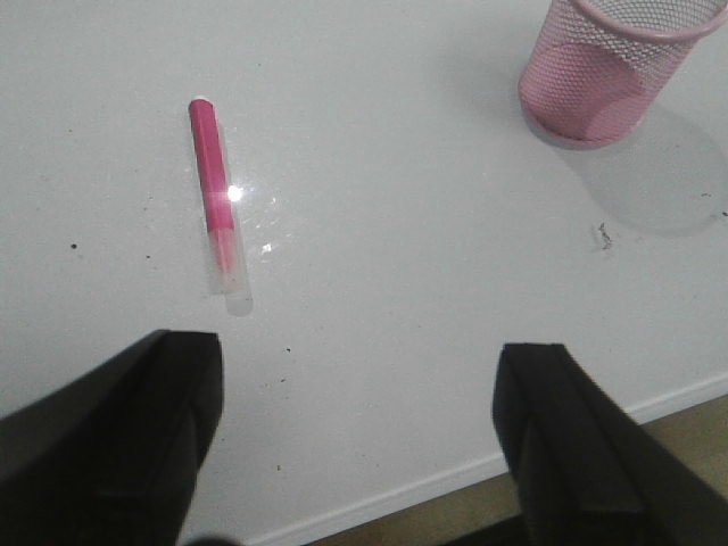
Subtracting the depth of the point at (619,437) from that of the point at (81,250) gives 24.6 centimetres.
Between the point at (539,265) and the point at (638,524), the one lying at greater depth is the point at (539,265).
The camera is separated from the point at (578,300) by 32.1 centimetres.
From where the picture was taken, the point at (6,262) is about 32.9 centimetres away.
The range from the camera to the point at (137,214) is 34.1 centimetres.
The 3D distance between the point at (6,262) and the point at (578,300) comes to 33.1 centimetres.
